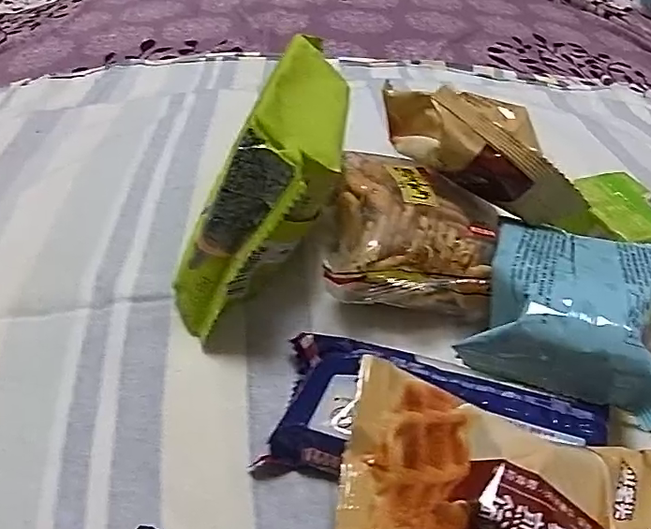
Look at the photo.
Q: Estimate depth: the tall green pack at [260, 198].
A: 0.195 metres.
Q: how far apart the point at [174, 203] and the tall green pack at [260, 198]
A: 0.124 metres.
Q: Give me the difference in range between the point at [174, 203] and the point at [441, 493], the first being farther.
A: 0.171 metres.
